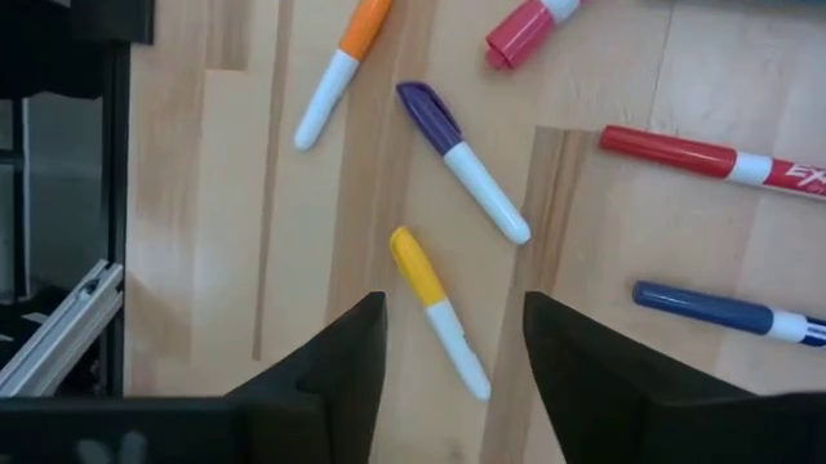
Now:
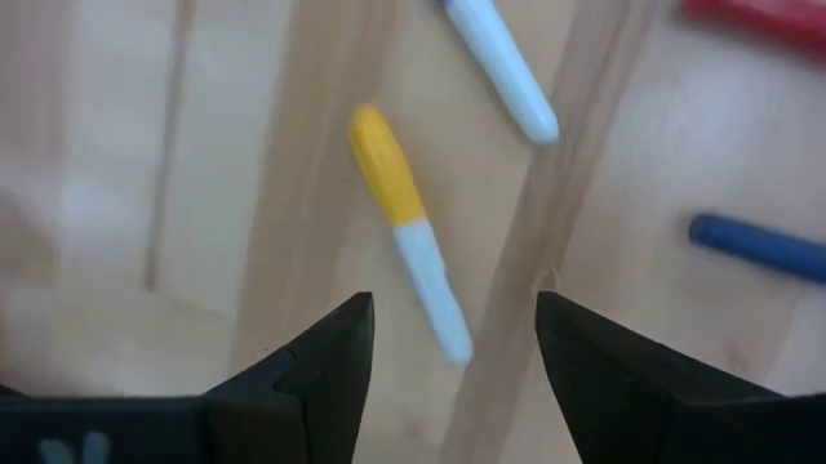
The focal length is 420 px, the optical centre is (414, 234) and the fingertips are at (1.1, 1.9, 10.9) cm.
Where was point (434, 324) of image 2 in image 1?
[459, 371]
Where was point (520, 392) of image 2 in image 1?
[530, 423]
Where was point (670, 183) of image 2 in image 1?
[614, 263]
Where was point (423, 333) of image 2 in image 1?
[452, 377]
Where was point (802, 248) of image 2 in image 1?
[713, 303]
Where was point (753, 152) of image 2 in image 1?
[668, 238]
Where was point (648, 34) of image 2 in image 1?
[584, 161]
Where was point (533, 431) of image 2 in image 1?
[542, 449]
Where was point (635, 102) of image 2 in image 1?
[581, 209]
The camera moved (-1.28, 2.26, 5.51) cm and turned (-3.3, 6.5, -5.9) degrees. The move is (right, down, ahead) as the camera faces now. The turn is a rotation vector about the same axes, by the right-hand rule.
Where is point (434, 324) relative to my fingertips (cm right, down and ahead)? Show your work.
In image 1: (459, 371)
Lens distortion: small
Without the rotation = (459, 371) rotated by (3.3, -6.5, 5.9) degrees = (398, 346)
Disparity in x = 398 - 434 = -36 px
Pixels from centre = 398 - 414 = -16 px
Depth = (focal length * move right - pixels from centre * move ahead) / disparity = (420 * (-1.28) - (-16) * 5.51) / (-36) = (-537.6 - (-88.16)) / (-36) = -449.44 / (-36) = 12.5 cm
Right of the camera = (x - centre x) * depth / focal length = (434 - 414) * 12.5 / 420 = 0.6 cm
Down from the camera = (y - centre y) * depth / focal length = (324 - 234) * 12.5 / 420 = 2.7 cm
From the fingertips = (right, down, depth) - fingertips = (0.6, 2.7, 12.5) - (1.1, 1.9, 10.9) = (-0.5, 0.8, 1.6) cm
Between the fingers? maybe
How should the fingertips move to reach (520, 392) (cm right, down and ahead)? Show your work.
In image 1: (530, 423)
Lens distortion: small
Without the rotation = (530, 423) rotated by (3.3, -6.5, 5.9) degrees = (460, 399)
Disparity in x = 460 - 520 = -60 px
Pixels from centre = 460 - 414 = 46 px
Depth = (focal length * move right - pixels from centre * move ahead) / disparity = (420 * (-1.28) - 46 * 5.51) / (-60) = (-537.6 - 253.46) / (-60) = -791.06 / (-60) = 13.2 cm
Right of the camera = (x - centre x) * depth / focal length = (520 - 414) * 13.2 / 420 = 3.3 cm
Down from the camera = (y - centre y) * depth / focal length = (392 - 234) * 13.2 / 420 = 5.0 cm
From the fingertips = (right, down, depth) - fingertips = (3.3, 5.0, 13.2) - (1.1, 1.9, 10.9) = (2.2, 3.1, 2.3) cm
Between the fingers? no
